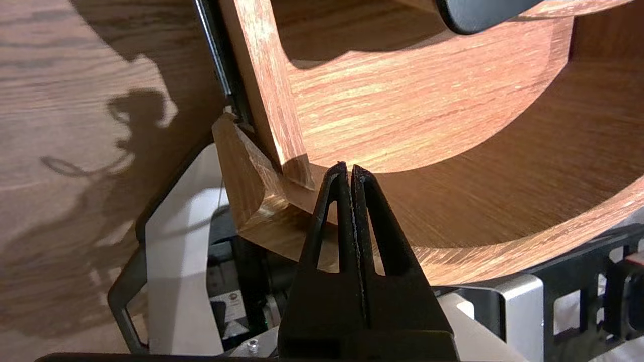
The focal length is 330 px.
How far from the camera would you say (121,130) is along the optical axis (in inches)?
24.14

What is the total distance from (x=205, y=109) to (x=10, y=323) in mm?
611

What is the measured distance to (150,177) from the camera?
2.174 feet

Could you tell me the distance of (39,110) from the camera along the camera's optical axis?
1.844 feet

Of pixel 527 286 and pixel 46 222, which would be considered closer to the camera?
pixel 527 286

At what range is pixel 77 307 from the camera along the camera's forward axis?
0.712 meters

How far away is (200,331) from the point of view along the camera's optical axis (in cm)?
52.5

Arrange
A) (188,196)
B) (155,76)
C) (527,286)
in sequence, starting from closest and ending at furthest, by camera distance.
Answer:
(527,286)
(188,196)
(155,76)

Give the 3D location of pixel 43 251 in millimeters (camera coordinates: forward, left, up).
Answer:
(647, 563, -135)

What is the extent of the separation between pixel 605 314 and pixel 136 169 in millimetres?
780

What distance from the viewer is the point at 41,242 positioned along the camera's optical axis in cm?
64.0

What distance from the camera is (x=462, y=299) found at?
1.078ft

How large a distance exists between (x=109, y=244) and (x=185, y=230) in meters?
0.346

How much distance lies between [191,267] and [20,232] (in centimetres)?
41.3

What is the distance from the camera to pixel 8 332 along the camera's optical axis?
68.5 cm

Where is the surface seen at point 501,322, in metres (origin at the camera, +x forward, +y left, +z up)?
(0.337, -0.184, -0.144)

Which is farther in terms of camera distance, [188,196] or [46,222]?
[46,222]

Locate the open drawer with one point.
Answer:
(502, 220)
